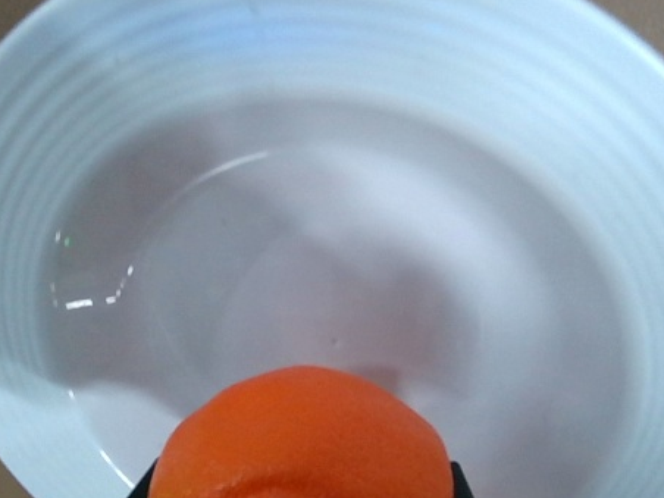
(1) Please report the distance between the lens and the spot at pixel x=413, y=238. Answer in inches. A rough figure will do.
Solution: Somewhere near 6 inches.
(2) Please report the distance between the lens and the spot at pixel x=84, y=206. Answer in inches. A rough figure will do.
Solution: Somewhere near 6 inches.
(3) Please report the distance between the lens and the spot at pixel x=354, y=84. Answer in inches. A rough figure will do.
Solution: Somewhere near 5 inches.
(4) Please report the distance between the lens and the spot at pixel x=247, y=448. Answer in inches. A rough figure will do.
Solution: Somewhere near 4 inches.
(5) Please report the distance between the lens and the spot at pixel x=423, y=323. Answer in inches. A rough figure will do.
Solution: Somewhere near 6 inches.
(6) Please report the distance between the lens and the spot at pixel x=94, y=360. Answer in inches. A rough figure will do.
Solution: Somewhere near 7 inches.
